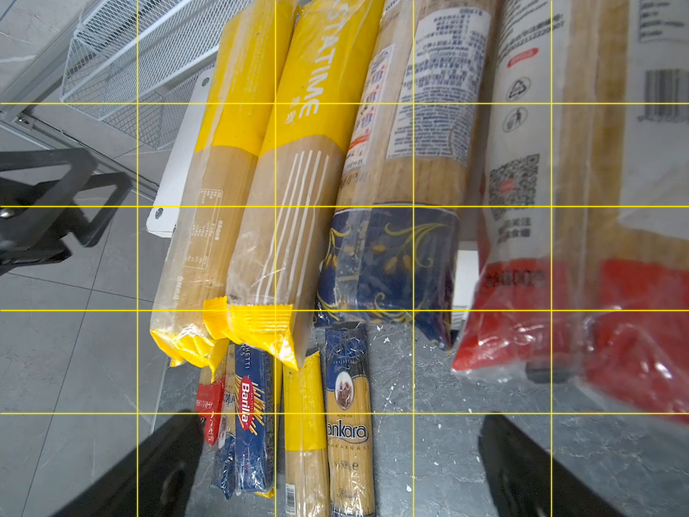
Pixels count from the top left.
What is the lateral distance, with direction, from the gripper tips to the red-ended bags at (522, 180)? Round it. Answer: 7 cm right
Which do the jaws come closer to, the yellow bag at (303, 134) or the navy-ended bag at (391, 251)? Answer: the navy-ended bag
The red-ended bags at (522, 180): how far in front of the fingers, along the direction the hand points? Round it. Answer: 5 cm
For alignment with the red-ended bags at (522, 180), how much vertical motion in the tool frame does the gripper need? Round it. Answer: 6 cm up
